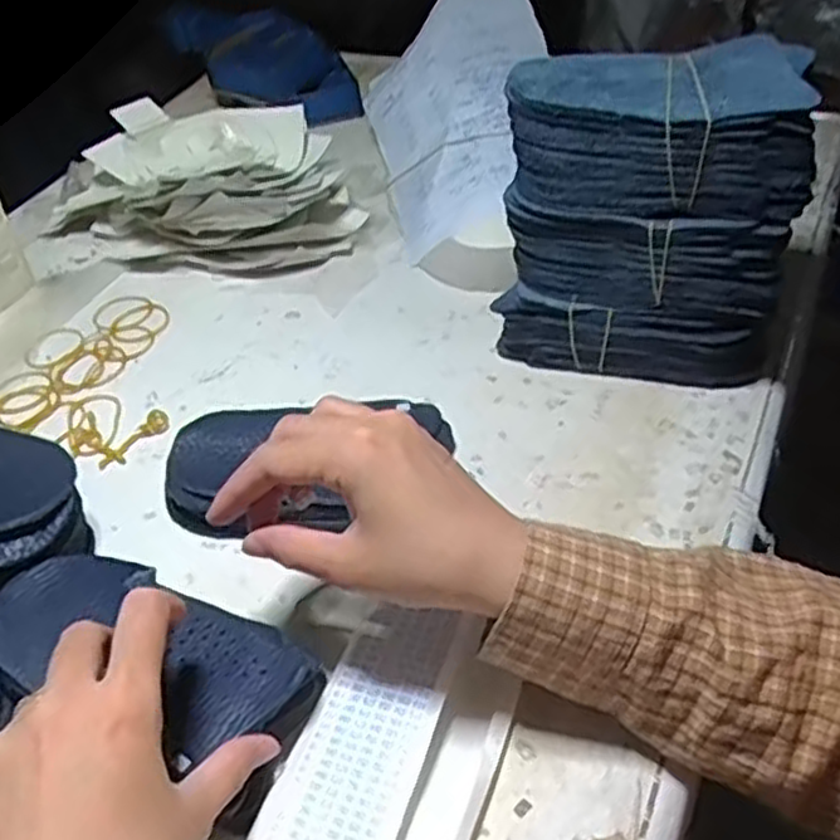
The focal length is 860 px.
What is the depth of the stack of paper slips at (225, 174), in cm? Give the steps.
Edge pixels: (57, 201), (369, 214)
Physical span ≈ 23.9 cm
Span in the image = √((369 - 57)² + (214 - 201)²) = 312 px
Distance = focal length · physical span / span in the image = 860 · 23.9 / 312 = 65.9 cm
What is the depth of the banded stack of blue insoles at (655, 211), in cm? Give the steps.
Edge pixels: (655, 53), (655, 381)
Physical span ≈ 18.6 cm
Span in the image = 381 - 53 = 328 px
Distance = focal length · physical span / span in the image = 860 · 18.6 / 328 = 48.8 cm
